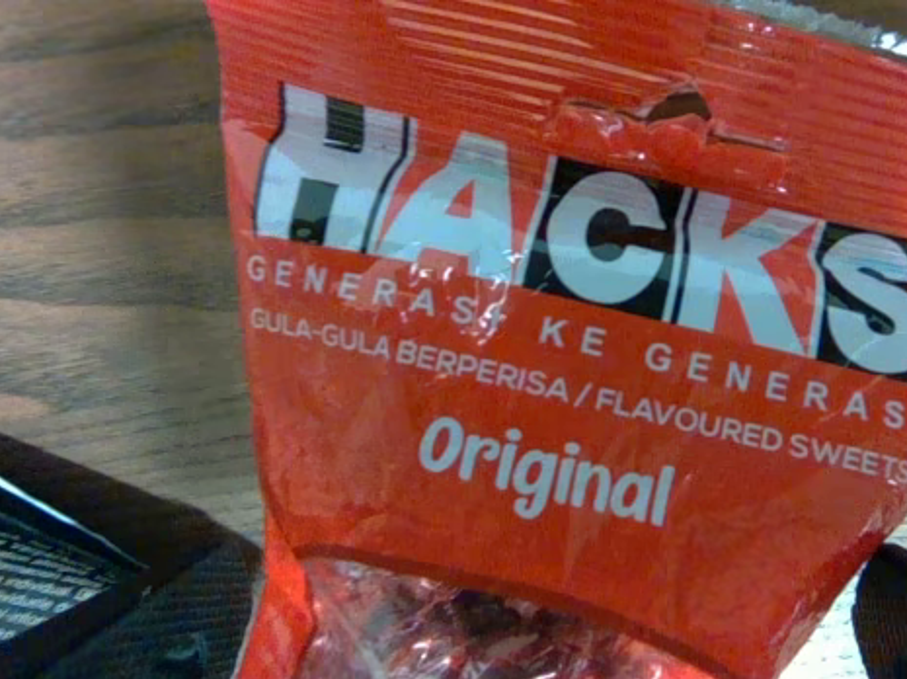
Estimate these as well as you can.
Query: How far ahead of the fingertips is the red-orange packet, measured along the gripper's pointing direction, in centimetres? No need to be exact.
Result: 1 centimetre
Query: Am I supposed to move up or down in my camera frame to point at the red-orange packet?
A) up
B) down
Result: A) up
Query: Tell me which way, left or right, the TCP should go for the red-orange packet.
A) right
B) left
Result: A) right
